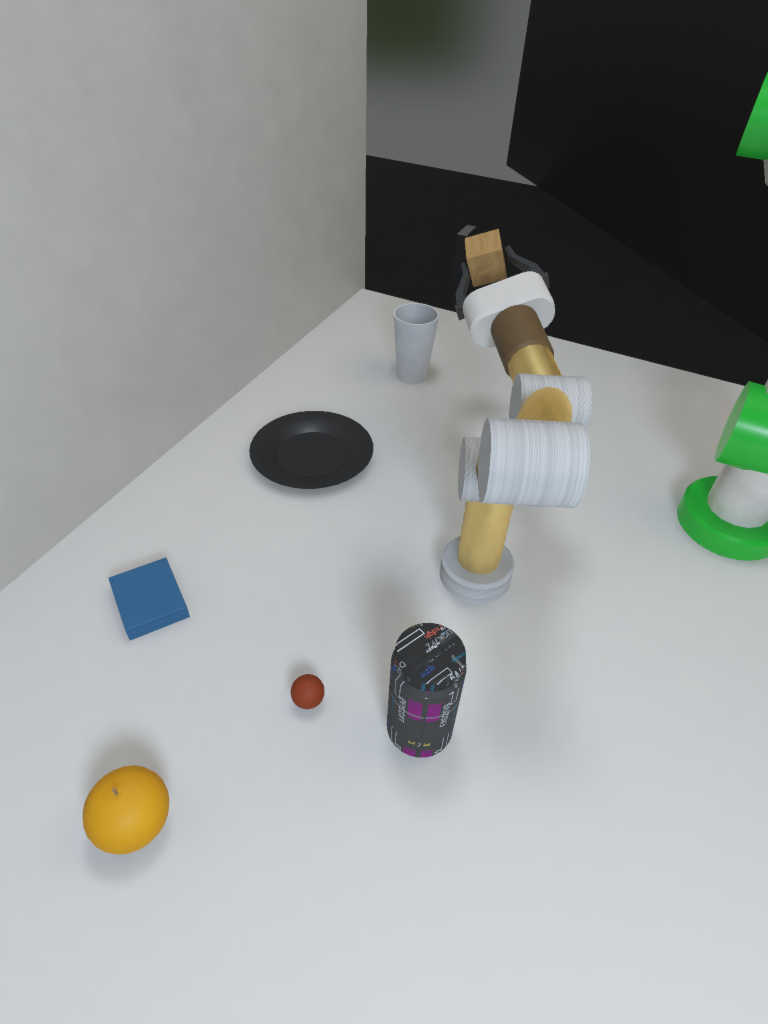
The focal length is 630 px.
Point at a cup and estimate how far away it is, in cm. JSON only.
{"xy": [414, 340], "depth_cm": 97.1}
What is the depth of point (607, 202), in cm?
392.4
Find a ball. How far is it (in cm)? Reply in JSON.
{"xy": [307, 691], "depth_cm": 60.1}
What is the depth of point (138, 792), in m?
0.504
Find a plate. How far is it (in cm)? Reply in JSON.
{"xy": [311, 449], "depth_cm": 90.4}
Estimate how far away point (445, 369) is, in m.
1.073
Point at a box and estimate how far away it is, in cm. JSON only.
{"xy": [148, 598], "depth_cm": 68.8}
